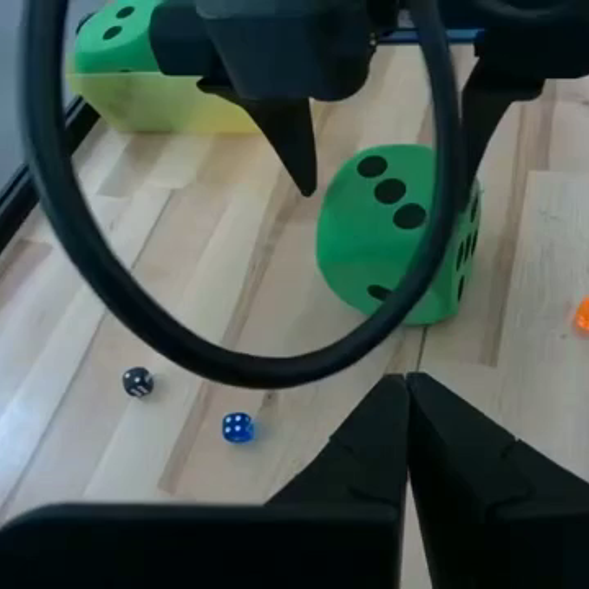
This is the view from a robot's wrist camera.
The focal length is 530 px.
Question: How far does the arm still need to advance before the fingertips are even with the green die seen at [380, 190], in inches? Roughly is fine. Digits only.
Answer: 8

